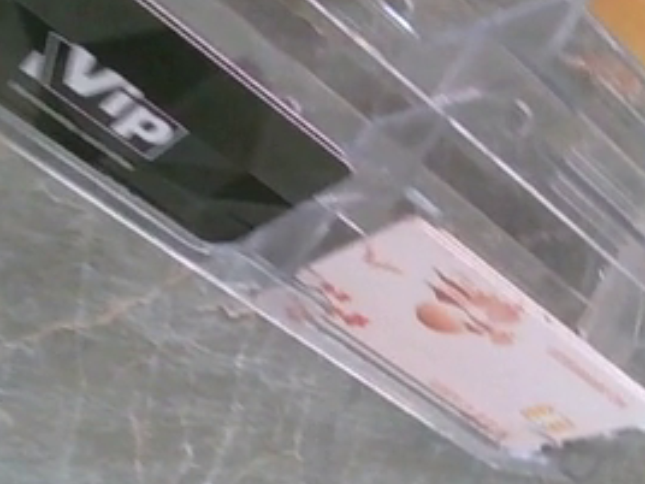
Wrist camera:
Input: What's the distance to the pinkish-white card at (492, 338) from the camera position, in inches?
Output: About 8.3 inches
Input: Please report the distance between the lens and the black card at (107, 85). Measure in inches.
Output: About 7.0 inches
Input: how far is it the pinkish-white card at (492, 338) to the black card at (107, 85)
Measure in inches.
Output: About 3.9 inches
Input: Along the viewing direction, how far away is point (20, 444), in inches?
Output: About 8.1 inches
Input: How much distance lies between point (492, 66) and point (330, 463), point to point, in inches?
Output: About 4.4 inches
Input: Depth estimate for point (61, 367), please. Measure in inches.
Output: About 8.2 inches
